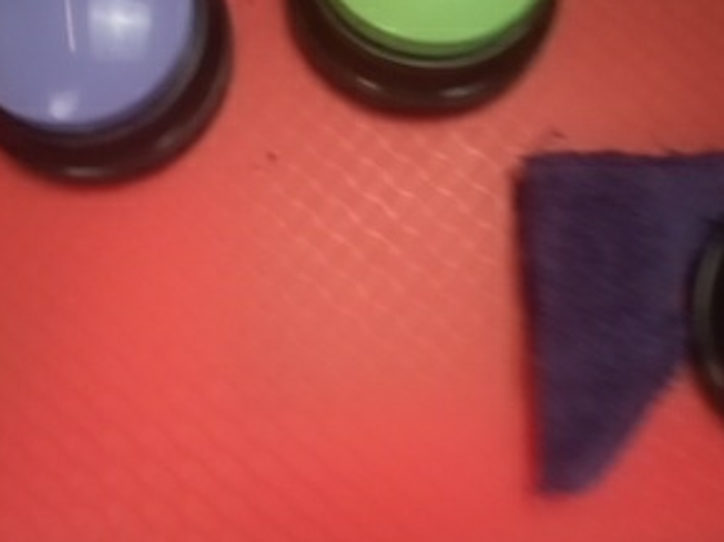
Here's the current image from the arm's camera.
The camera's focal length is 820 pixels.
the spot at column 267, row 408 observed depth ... 24.8 cm
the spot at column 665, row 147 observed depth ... 27.1 cm
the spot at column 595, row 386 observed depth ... 24.8 cm
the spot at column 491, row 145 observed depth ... 26.9 cm
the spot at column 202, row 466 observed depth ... 24.4 cm
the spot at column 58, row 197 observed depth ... 25.9 cm
